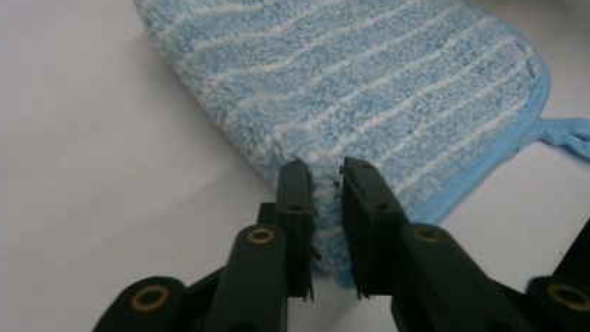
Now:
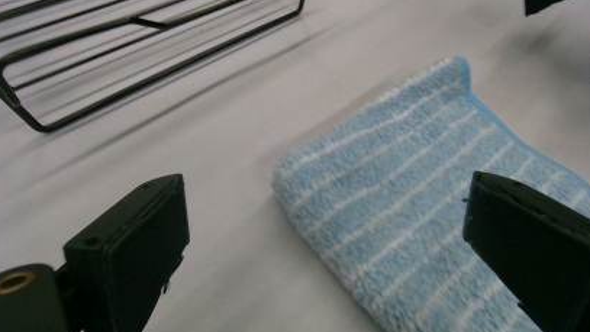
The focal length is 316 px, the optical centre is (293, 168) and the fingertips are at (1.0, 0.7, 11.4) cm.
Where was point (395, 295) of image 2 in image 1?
[253, 107]
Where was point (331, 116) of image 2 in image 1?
out of view
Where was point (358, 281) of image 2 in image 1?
[212, 94]
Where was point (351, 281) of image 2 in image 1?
[204, 95]
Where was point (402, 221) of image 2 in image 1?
[280, 46]
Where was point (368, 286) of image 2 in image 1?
[221, 97]
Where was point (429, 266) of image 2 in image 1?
[305, 96]
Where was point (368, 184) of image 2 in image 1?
[246, 0]
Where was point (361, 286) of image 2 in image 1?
[214, 99]
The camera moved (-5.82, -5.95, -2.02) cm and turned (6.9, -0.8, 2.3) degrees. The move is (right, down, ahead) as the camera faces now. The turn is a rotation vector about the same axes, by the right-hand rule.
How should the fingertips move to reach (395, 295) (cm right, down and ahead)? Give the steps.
Same point in image 1: (253, 107)
Lens distortion: small
Without the rotation = (253, 107) rotated by (-6.9, 0.8, -2.3) degrees = (256, 147)
Parallax in y = 147 − 295 = -148 px
Pixels from centre = 147 − 168 = -21 px
Depth = (focal length × move down − pixels from centre × move ahead) / parallax = (316 × (-5.95) − (-21) × (-2.02)) / (-148) = (-1880.2 − 42.42) / (-148) = -1922.62 / (-148) = 13.0 cm
Right of the camera = (x − centre x) × depth / focal length = (395 − 293) × 13.0 / 316 = 4.2 cm
Down from the camera = (y − centre y) × depth / focal length = (295 − 168) × 13.0 / 316 = 5.2 cm
From the fingertips = (right, down, depth) − fingertips = (4.2, 5.2, 13.0) − (1.0, 0.7, 11.4) = (3.2, 4.5, 1.6) cm
Is that point where the fingertips would close? no
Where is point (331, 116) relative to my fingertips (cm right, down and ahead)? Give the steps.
Same point in image 1: out of view, so can't triangulate
Depth ≈ 20.4 cm
Right of the camera = (x − centre x) × depth / focal length = (331 − 293) × 20.4 / 316 = 2.5 cm
Down from the camera = (y − centre y) × depth / focal length = (116 − 168) × 20.4 / 316 = -3.4 cm
From the fingertips = (right, down, depth) − fingertips = (2.5, -3.4, 20.4) − (1.0, 0.7, 11.4) = (1.5, -4.1, 9.0) cm
Is that point where the fingertips would close? no
